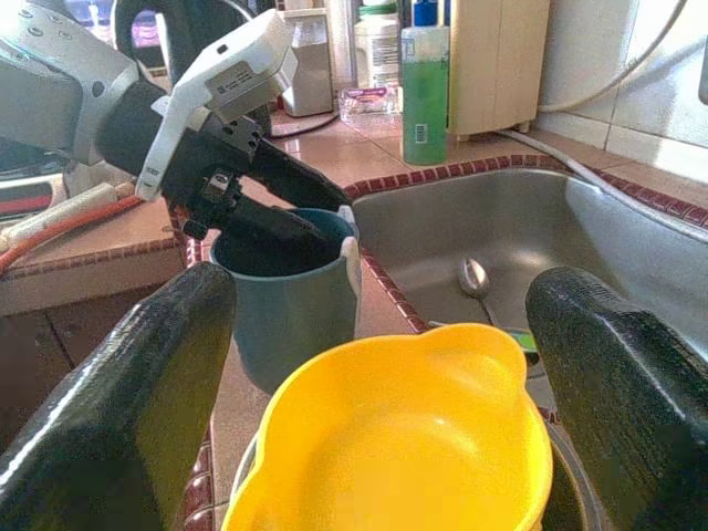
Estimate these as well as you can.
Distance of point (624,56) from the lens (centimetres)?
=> 54.7
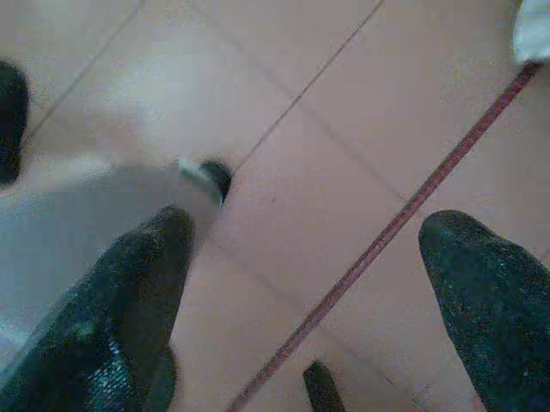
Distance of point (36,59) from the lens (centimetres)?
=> 55.2
